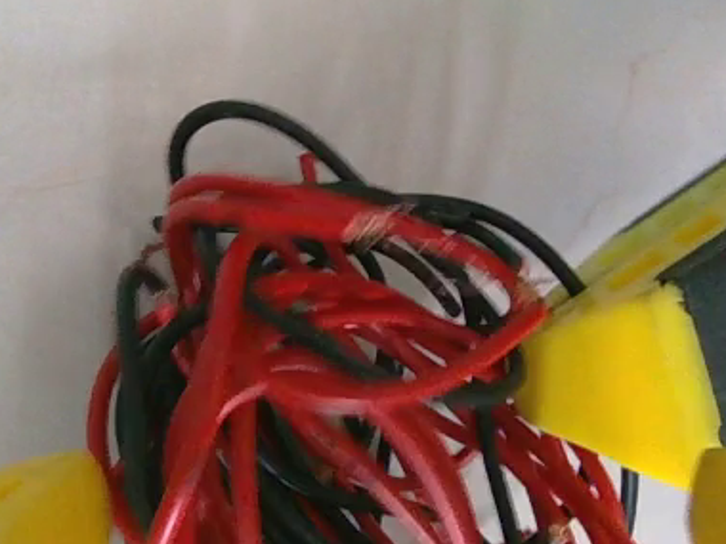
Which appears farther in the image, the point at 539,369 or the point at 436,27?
the point at 436,27

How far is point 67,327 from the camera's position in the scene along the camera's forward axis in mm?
139

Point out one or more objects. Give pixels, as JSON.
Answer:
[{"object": "cables", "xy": [327, 384]}]

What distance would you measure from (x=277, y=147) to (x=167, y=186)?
0.089 ft

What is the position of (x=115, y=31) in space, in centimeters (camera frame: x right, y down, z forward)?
(-5.0, -4.8, 14.8)

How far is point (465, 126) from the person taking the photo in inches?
7.71

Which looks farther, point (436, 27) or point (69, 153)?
point (436, 27)

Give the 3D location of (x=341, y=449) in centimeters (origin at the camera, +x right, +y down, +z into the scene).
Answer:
(-0.3, 2.6, 11.5)

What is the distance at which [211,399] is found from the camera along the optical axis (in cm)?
10.0

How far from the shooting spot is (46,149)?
0.139 metres

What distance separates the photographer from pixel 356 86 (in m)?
0.178

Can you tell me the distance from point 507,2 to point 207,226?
135 millimetres

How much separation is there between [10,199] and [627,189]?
173mm

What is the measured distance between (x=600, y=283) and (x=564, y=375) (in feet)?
0.059

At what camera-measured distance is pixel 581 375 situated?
119mm

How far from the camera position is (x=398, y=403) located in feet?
0.342

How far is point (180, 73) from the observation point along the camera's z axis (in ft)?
0.507
